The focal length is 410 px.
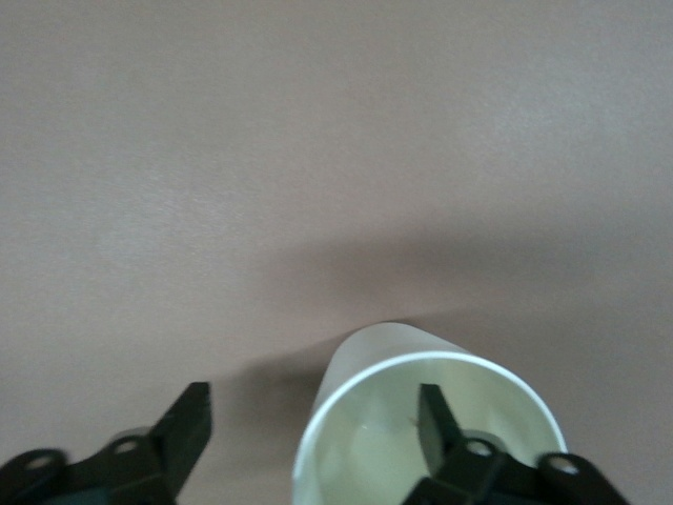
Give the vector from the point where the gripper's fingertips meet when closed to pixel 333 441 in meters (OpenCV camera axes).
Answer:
(0.008, 0.017, 0.010)

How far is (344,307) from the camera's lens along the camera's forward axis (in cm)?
19.1

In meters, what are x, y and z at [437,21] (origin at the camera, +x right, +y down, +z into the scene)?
(0.045, -0.108, 0.186)

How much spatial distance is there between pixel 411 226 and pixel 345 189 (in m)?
0.035

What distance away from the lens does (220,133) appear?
18.4cm

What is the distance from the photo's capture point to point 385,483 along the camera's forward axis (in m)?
0.175

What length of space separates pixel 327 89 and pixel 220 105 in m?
0.049

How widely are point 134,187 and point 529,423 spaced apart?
0.595 ft

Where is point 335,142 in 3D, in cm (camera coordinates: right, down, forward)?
(-0.2, -5.2, 18.7)

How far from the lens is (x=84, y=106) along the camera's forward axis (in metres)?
0.181

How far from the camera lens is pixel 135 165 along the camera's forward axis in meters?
0.184

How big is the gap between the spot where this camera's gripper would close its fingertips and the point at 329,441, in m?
0.017

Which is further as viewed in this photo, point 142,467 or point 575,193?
point 575,193

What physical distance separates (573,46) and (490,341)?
144 mm

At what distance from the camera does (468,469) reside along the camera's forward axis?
0.326 feet

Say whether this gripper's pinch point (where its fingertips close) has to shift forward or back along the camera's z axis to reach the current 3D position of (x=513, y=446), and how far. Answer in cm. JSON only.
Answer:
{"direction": "back", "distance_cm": 3.6}

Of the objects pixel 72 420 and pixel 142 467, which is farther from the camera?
pixel 72 420

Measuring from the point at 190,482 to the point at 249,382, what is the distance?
56mm

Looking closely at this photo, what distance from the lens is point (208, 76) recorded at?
0.183 m

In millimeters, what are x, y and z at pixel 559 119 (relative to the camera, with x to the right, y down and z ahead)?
(104, -65, 190)

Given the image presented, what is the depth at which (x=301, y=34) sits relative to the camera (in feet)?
0.603

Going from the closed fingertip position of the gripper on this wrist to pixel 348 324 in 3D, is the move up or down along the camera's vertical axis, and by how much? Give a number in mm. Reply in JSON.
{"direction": "up", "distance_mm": 31}

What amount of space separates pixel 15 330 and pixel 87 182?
0.076 m

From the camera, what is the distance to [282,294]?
0.620 feet

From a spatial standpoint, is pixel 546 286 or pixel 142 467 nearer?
pixel 142 467
